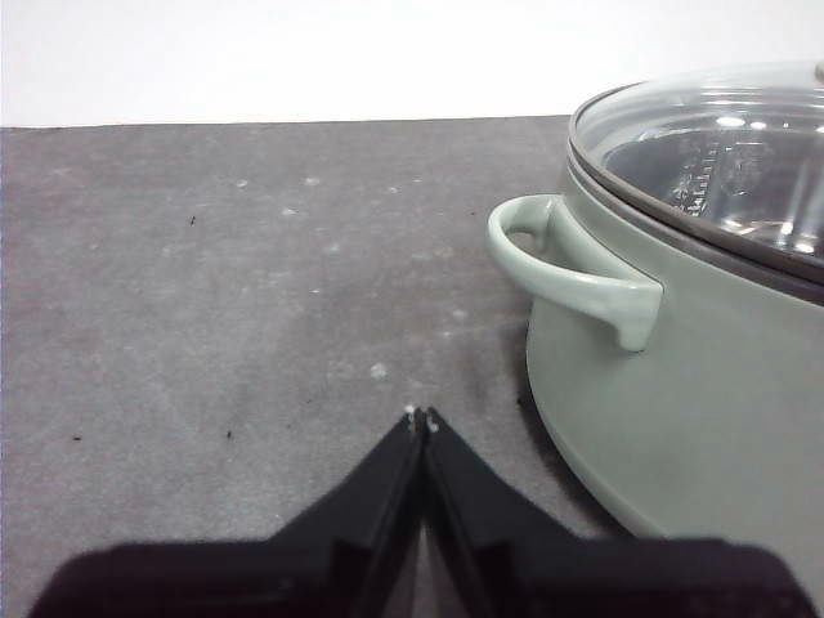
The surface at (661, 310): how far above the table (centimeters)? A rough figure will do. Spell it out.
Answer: eleven centimetres
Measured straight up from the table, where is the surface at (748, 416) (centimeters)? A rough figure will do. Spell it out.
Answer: nine centimetres
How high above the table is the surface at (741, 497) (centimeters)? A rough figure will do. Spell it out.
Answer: seven centimetres
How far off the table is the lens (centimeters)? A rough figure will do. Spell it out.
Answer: twenty-one centimetres
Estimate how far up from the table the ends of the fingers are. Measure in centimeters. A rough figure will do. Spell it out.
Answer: twelve centimetres
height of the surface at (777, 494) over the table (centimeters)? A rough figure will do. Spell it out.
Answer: seven centimetres
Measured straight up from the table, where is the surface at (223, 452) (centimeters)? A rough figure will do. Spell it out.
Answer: zero centimetres
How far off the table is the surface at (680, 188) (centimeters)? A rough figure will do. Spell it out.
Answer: nine centimetres
